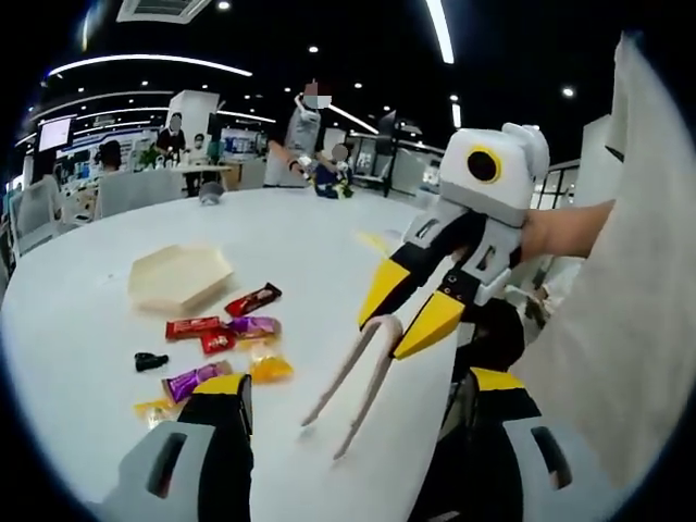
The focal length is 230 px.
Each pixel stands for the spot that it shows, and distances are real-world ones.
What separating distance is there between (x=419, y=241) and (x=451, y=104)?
4659 mm

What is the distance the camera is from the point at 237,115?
419.4 centimetres

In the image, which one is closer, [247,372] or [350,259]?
[247,372]

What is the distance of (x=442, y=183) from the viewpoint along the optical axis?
0.567ft

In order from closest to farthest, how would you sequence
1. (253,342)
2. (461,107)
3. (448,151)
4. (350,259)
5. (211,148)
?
(448,151), (253,342), (350,259), (211,148), (461,107)

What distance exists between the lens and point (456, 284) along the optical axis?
0.444 feet

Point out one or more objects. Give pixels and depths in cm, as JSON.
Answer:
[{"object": "dark red bar", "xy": [253, 299], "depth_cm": 33.1}, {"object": "beige hexagonal container", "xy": [179, 272], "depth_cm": 34.7}, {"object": "purple sweet", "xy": [256, 324], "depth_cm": 27.6}, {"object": "white table", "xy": [305, 234], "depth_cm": 66.8}]

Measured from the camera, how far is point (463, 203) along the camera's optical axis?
0.169m

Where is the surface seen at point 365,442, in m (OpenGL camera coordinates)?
(0.011, -0.172, -0.180)

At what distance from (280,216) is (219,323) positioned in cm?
58.9

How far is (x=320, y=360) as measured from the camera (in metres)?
0.271

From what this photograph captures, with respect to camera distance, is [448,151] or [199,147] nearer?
[448,151]

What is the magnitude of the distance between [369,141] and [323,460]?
586.4 centimetres

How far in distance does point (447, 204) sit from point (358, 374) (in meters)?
0.215

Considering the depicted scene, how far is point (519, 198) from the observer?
0.129 metres

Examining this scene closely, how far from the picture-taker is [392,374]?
0.271m

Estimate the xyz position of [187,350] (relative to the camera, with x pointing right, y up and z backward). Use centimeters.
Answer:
(-20.8, -10.3, -21.9)

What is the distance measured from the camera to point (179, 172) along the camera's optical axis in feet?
6.686
